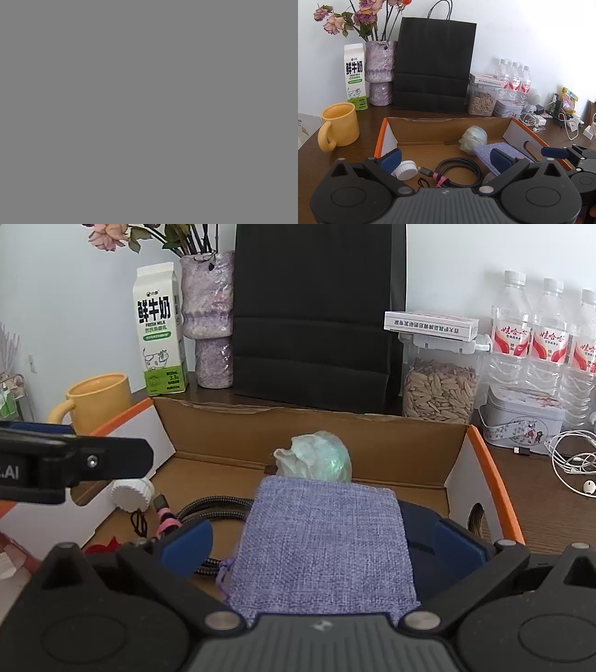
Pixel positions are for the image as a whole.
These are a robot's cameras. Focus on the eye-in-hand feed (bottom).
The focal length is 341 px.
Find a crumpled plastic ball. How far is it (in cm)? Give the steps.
Pixel: (319, 458)
Endpoints: (272, 454), (350, 457)
Apparent size = √((350 − 272)² + (457 − 454)²) = 78 px
Real size ≈ 6.2 cm
Distance from the camera = focal length × real size / apparent size = 341 × 6.2 / 78 = 27.1 cm
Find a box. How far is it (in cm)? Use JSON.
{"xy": [315, 421], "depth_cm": 30.5}
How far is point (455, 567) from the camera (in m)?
0.109
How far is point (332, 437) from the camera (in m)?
0.283
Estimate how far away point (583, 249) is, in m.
0.338
